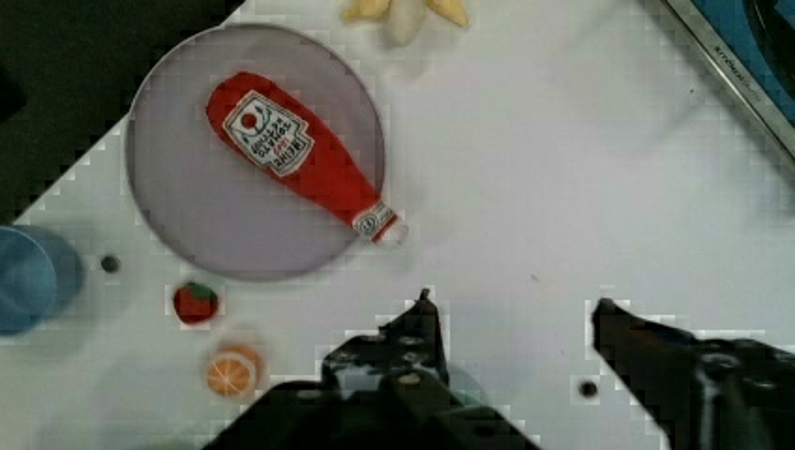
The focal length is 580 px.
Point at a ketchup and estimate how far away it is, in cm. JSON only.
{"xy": [300, 154], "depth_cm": 52.3}
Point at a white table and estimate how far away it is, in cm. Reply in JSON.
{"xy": [563, 169], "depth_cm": 58.2}
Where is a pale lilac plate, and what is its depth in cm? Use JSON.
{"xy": [197, 207], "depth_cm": 57.0}
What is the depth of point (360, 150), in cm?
56.7
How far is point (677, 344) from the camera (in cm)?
13.5
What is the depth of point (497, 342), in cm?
58.0
